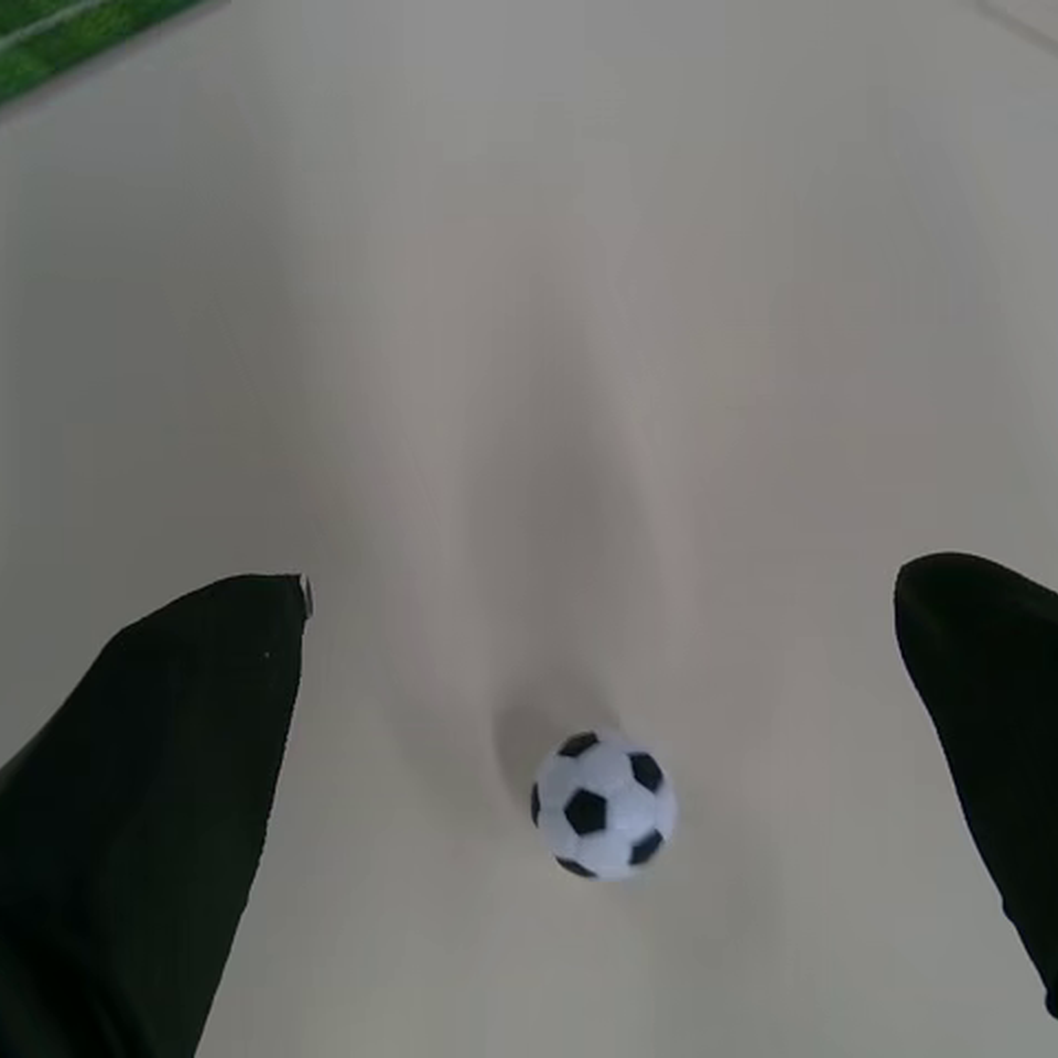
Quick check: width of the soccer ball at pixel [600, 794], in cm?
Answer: 2.1 centimeters
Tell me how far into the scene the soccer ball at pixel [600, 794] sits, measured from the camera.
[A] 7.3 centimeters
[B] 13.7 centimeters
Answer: B
